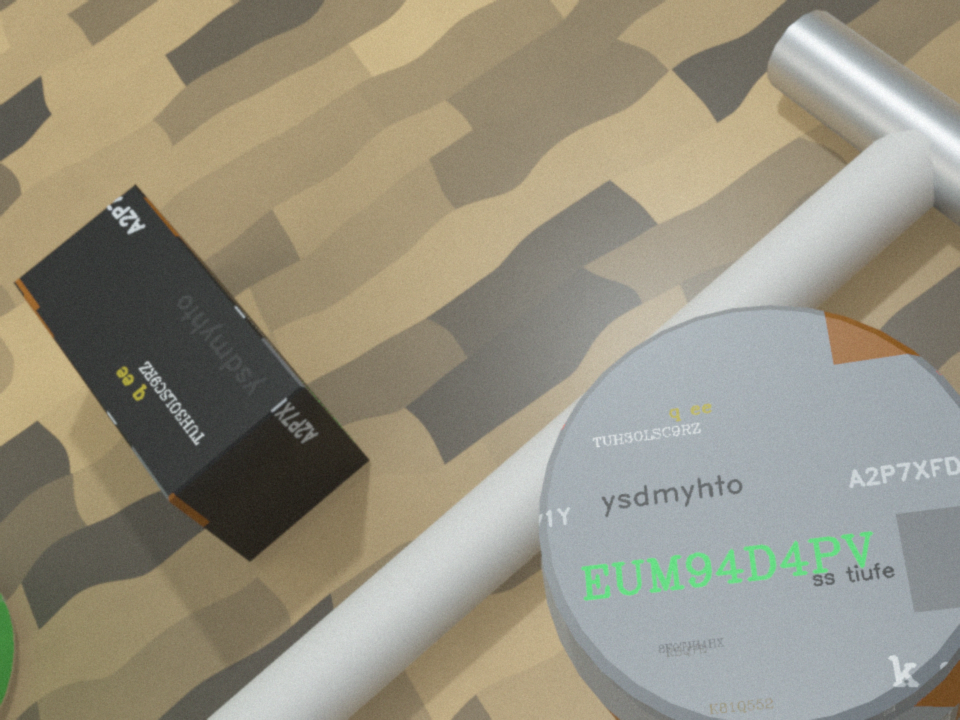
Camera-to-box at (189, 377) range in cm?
Close to 37.8 centimetres.
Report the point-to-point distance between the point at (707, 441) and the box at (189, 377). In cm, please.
I get 17.8 centimetres.
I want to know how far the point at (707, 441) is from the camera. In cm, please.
About 24.9 centimetres from the camera.
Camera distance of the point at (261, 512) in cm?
Estimated at 39.6 centimetres.
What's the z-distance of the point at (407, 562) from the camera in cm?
The depth is 37.1 centimetres.
